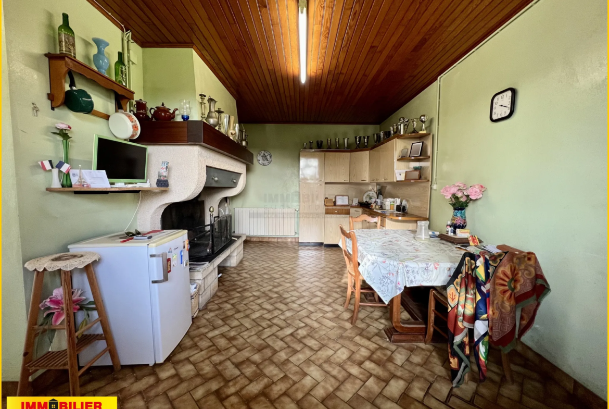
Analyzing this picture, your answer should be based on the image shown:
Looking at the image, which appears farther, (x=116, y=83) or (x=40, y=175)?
(x=116, y=83)

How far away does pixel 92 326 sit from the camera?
155cm

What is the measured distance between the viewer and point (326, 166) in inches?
195

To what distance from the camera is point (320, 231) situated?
5.01 meters

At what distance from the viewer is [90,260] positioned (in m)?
1.34

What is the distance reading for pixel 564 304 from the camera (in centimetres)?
152

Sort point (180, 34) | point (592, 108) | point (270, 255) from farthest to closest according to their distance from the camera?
point (270, 255) > point (180, 34) > point (592, 108)

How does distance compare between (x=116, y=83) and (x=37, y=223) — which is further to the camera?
(x=116, y=83)

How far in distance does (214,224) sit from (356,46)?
2.68m

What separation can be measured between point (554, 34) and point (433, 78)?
4.97 ft

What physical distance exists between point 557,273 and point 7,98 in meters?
3.66

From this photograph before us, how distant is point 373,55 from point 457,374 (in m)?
2.97

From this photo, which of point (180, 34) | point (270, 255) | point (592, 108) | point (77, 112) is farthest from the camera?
point (270, 255)

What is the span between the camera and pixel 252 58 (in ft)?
8.43

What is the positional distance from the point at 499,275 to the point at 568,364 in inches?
37.6

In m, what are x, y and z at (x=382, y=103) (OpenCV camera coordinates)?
(1.42, -1.82, 3.98)

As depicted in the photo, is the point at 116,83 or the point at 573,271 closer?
the point at 573,271

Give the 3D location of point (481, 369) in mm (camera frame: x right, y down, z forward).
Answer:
(1077, 1002, 1337)

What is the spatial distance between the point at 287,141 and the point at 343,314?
13.7 feet

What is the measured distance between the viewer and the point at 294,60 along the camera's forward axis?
260 centimetres

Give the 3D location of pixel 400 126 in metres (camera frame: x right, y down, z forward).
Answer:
(1.53, -1.24, 3.51)

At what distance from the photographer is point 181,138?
209 cm

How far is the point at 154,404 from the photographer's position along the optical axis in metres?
1.32
